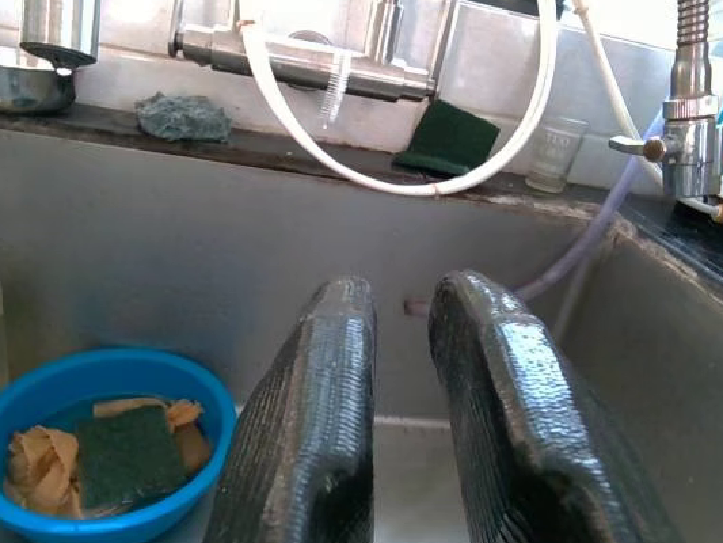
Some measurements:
Tell which is farther away: the surface at (550, 299) or the surface at (72, 110). Reply in plain English.
Answer: Of the surface at (550, 299) and the surface at (72, 110), the one farther from the camera is the surface at (550, 299).
How far away from the viewer does the blue dish located at (96, 441) sit? Reply in plain English.
Answer: Judging by eye, the blue dish located at (96, 441) is 39 centimeters from the camera.
Can you tell how far the surface at (575, 26) is from the camera? Reply in plain English.
Answer: In camera coordinates, the surface at (575, 26) has a depth of 43 centimeters.
depth of the surface at (177, 54)
Reply in plain English.
Answer: The estimated depth of the surface at (177, 54) from the camera is 37 centimeters.
Measure how far the blue dish located at (96, 441) and the surface at (573, 274) are from each other. Reply in plain English.
Answer: As the crow flies, the blue dish located at (96, 441) to the surface at (573, 274) is 39 centimeters.
